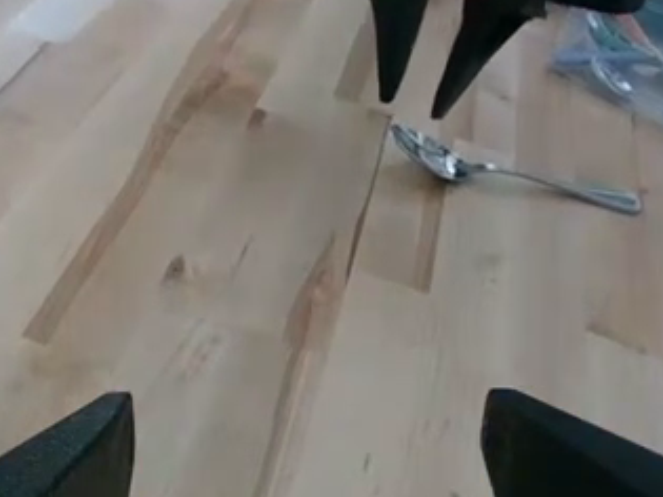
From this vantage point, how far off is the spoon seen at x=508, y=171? approx. 47.1 cm
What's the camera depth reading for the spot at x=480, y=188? approx. 45.4 cm
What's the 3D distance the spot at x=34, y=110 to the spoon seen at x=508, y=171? approx. 30.3 cm
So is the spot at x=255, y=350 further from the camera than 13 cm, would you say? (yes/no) yes
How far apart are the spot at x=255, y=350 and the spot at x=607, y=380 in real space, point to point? approx. 18.0 cm
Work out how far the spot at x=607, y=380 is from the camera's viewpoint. approx. 35.6 cm
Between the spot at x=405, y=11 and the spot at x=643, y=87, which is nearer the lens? the spot at x=405, y=11
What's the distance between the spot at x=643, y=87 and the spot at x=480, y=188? approx. 22.9 cm
